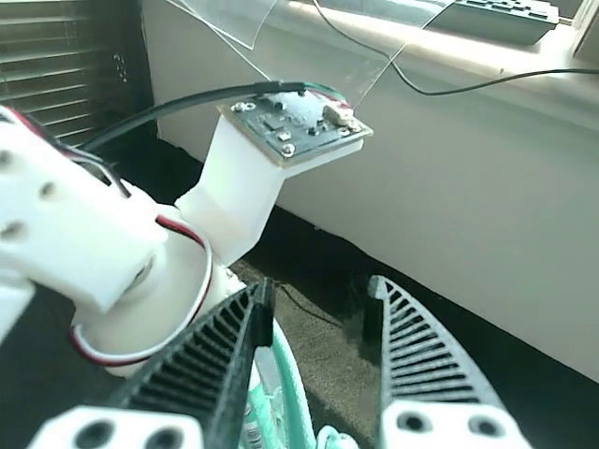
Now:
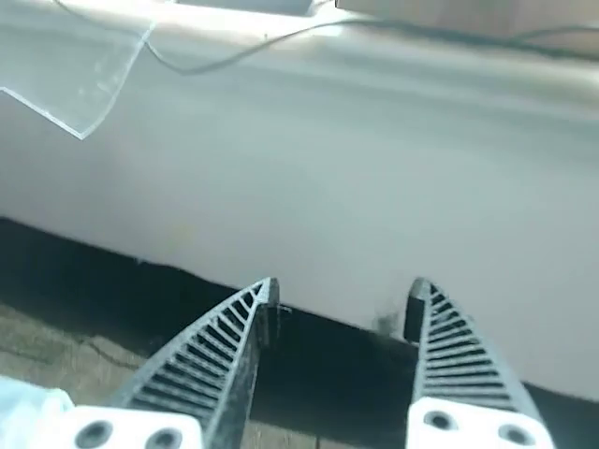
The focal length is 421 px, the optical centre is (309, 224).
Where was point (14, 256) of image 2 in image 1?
hidden
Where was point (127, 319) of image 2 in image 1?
[309, 275]
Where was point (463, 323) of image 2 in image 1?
on the gripper
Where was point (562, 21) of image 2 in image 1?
out of view
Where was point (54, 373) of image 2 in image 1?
hidden
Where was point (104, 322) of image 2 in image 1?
[292, 273]
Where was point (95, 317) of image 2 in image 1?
[286, 268]
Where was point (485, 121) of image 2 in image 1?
out of view
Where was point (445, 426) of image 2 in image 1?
on the gripper
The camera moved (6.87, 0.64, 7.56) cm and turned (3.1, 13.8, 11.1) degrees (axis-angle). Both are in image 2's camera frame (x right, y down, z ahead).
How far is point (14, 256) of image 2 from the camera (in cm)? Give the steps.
In image 1: hidden, so can't triangulate
Depth by eye ≈ 44.9 cm
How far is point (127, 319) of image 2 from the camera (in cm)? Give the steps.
In image 1: (309, 275)
Lens distortion: small
Without the rotation = (309, 275) rotated by (-3.1, -13.8, -11.1) degrees = (218, 309)
Disparity in x = 218 - 127 = 91 px
Pixels from centre = 218 - 309 = -91 px
Depth = (focal length · move right - pixels from centre · move ahead) / disparity = (421 · 6.87 - (-91) · 7.56) / 91 = (2892.27 - (-687.96)) / 91 = 3580.23 / 91 = 39.3 cm
